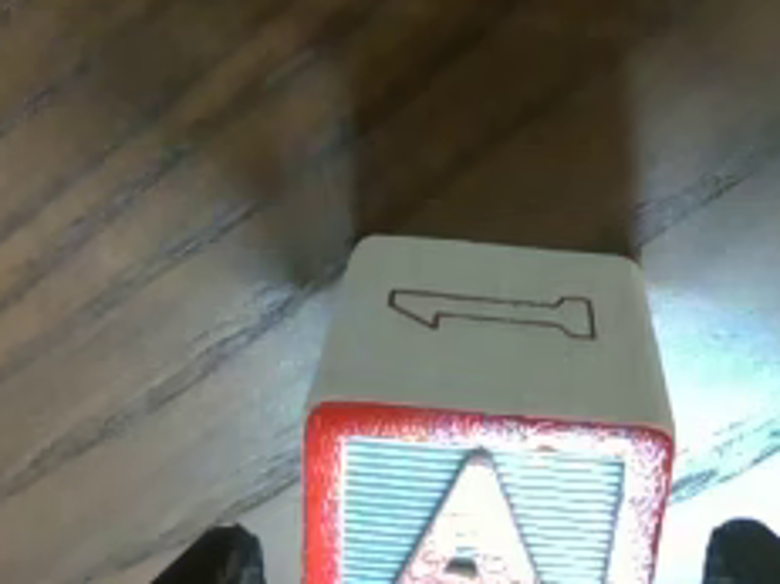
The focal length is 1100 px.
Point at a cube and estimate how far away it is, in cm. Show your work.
Position in the image: (487, 433)
Edges: (304, 450), (667, 484)
Size in the image = √((667 − 304)² + (484 − 450)²) = 365 px
True size ≈ 2.9 cm
Distance from the camera = focal length × true size ÷ size in the image = 1100 × 2.9 ÷ 365 = 8.7 cm
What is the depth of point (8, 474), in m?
0.128
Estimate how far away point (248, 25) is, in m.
0.105
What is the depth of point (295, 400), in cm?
12.2
